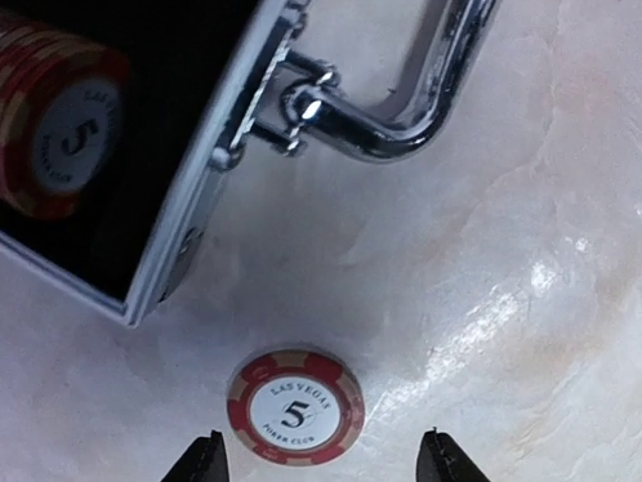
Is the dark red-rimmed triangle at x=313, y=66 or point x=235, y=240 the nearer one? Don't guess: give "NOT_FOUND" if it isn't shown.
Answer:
NOT_FOUND
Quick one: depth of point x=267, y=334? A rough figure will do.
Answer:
Around 5 inches.
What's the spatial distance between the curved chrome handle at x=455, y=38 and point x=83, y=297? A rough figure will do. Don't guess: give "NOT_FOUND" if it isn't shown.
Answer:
Around 4 inches.
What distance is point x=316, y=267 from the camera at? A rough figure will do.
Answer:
Around 5 inches.
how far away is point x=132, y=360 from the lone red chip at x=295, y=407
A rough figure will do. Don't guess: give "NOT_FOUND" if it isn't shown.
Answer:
Around 2 inches.
